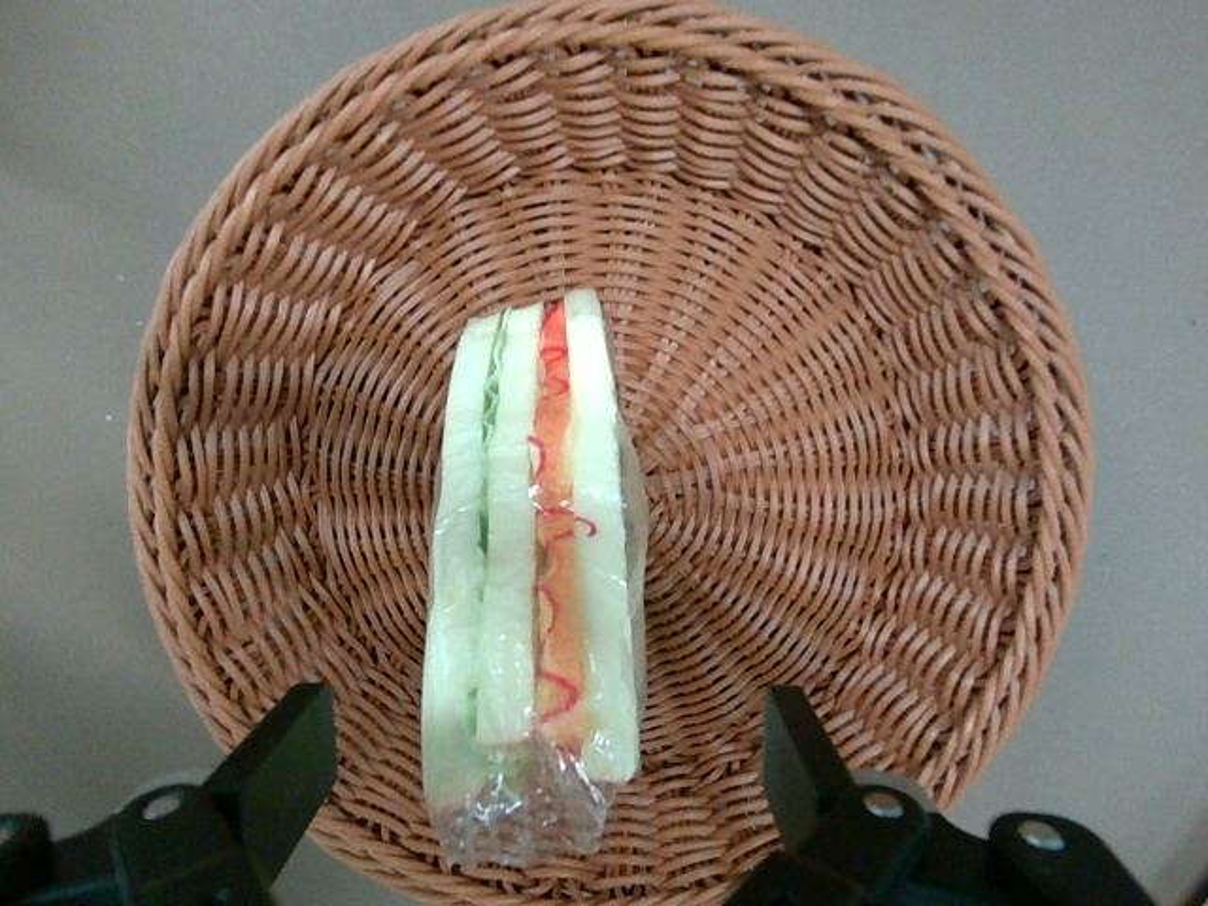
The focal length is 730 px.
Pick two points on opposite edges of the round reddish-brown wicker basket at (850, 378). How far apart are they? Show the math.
Physical span ≈ 28.8 cm
Edges: (129, 453), (1091, 453)
Apparent span = 1091 − 129 = 962 px
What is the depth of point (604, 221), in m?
0.25
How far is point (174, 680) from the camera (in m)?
0.29
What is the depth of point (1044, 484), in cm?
21.2
